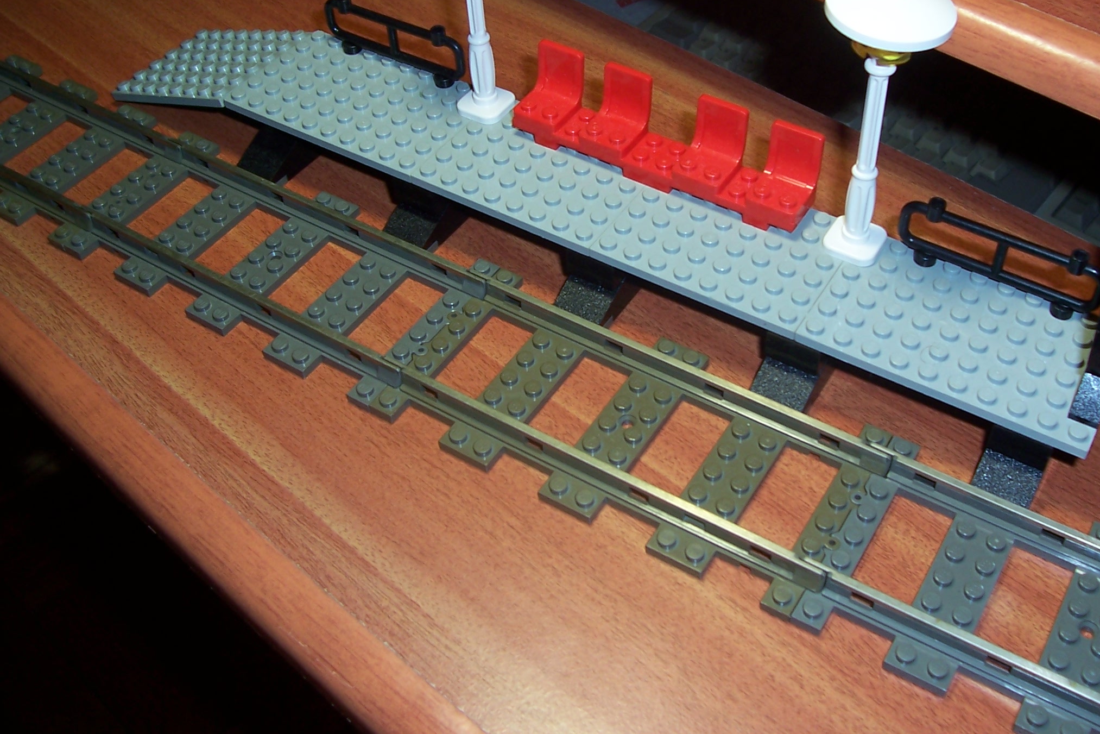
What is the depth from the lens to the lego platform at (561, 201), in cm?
38.4
